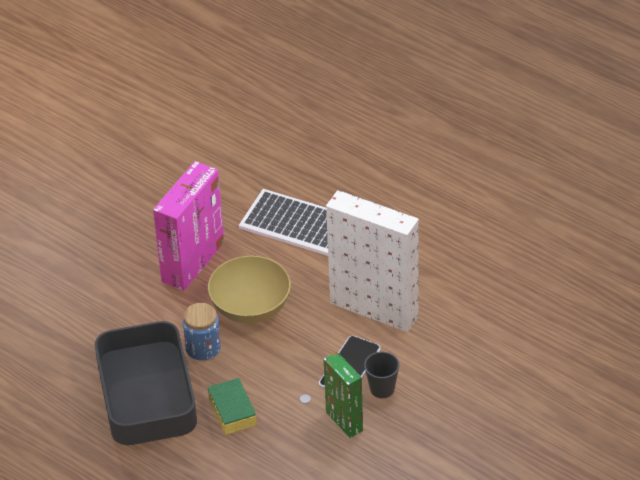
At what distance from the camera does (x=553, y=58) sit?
5.798 metres

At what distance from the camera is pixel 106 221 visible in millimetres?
5449

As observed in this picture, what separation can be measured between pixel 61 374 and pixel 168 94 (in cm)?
92.3

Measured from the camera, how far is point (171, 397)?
5062mm

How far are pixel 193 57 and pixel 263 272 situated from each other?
2.624ft

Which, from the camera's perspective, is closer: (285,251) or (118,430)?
(118,430)

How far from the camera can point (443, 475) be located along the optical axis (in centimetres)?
489.3

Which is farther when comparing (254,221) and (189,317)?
(254,221)

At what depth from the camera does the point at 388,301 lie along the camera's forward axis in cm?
513.8

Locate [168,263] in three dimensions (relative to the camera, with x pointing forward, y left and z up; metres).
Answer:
(5.246, 0.338, -0.052)

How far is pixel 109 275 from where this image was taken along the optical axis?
17.477ft

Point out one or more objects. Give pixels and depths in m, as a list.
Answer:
- bowl [249,288]: 5.275 m
- box [189,225]: 5.190 m

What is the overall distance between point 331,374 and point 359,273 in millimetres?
312

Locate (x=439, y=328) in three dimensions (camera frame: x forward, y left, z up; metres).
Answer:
(5.182, -0.264, -0.195)

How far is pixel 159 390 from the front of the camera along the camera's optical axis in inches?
199.89

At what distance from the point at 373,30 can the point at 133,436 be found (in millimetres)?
1428

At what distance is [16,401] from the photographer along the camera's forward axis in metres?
5.072

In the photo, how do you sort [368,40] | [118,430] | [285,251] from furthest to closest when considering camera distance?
[368,40] > [285,251] > [118,430]
